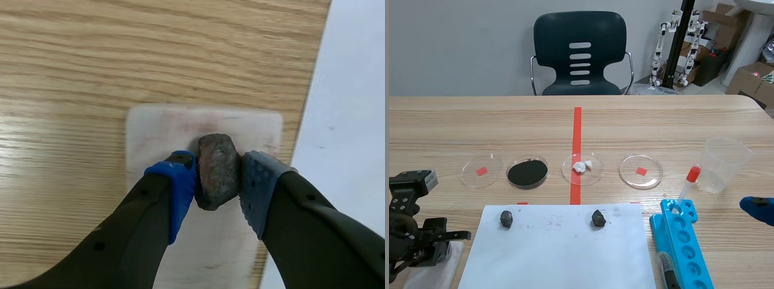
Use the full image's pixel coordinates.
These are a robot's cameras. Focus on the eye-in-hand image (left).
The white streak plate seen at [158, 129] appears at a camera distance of 11.5cm.
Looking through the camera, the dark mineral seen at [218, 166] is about 13.1cm away.
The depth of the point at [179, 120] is 11.4cm.
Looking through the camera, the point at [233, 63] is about 11.7cm away.
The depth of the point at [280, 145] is 13.1cm.
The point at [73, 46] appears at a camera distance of 11.2cm.
